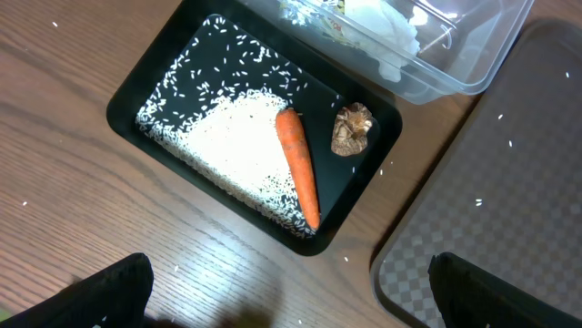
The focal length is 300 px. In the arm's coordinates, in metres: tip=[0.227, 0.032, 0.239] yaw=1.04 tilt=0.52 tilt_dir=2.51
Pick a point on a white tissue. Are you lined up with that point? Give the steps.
White tissue: pixel (396, 27)
Going straight down, the gripper lands at: (279, 206)
Offset right in the image ≈ 0.130 m
Offset up in the image ≈ 0.204 m
Image right, in the arm's axes = (cos(yaw), sin(yaw)) = (cos(1.04), sin(1.04)) = (0.506, 0.862)
Image up, in the arm's axes = (-sin(yaw), cos(yaw)) = (-0.862, 0.506)
Move = offset right × image right + offset up × image up = 0.130 × (0.506, 0.862) + 0.204 × (-0.862, 0.506) = (-0.110, 0.215) m
Target = tip + move = (0.227, 0.032) + (-0.110, 0.215) = (0.117, 0.247) m
Distance to move = √((-0.110)² + 0.215²) = 0.242 m
Lined up (within 0.02 m)? 0.242 ≥ 0.02, so no
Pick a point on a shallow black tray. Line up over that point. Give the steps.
Shallow black tray: pixel (336, 179)
Going straight down, the gripper lands at: (279, 206)
Offset right in the image ≈ 0.067 m
Offset up in the image ≈ 0.032 m
Image right, in the arm's axes = (cos(yaw), sin(yaw)) = (cos(1.04), sin(1.04)) = (0.506, 0.862)
Image up, in the arm's axes = (-sin(yaw), cos(yaw)) = (-0.862, 0.506)
Move = offset right × image right + offset up × image up = 0.067 × (0.506, 0.862) + 0.032 × (-0.862, 0.506) = (0.006, 0.074) m
Target = tip + move = (0.227, 0.032) + (0.006, 0.074) = (0.233, 0.106) m
Distance to move = √(0.006² + 0.074²) = 0.074 m
Lined up before moving (within 0.02 m)? 0.074 ≥ 0.02, so no
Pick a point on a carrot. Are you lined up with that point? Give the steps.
Carrot: pixel (287, 123)
Going straight down, the gripper lands at: (279, 206)
Offset right in the image ≈ 0.008 m
Offset up in the image ≈ 0.092 m
Image right, in the arm's axes = (cos(yaw), sin(yaw)) = (cos(1.04), sin(1.04)) = (0.506, 0.862)
Image up, in the arm's axes = (-sin(yaw), cos(yaw)) = (-0.862, 0.506)
Move = offset right × image right + offset up × image up = 0.008 × (0.506, 0.862) + 0.092 × (-0.862, 0.506) = (-0.075, 0.053) m
Target = tip + move = (0.227, 0.032) + (-0.075, 0.053) = (0.152, 0.085) m
Distance to move = √((-0.075)² + 0.053²) = 0.092 m
Lined up (within 0.02 m)? 0.092 ≥ 0.02, so no
